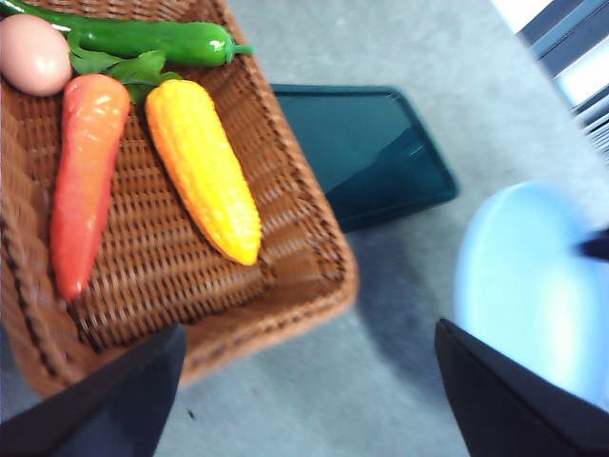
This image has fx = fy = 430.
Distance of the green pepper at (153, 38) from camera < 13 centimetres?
no
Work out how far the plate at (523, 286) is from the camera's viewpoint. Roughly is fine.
around 34 centimetres
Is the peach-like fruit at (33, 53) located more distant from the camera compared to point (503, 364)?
yes
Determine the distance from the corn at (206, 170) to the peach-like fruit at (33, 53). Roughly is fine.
around 12 centimetres
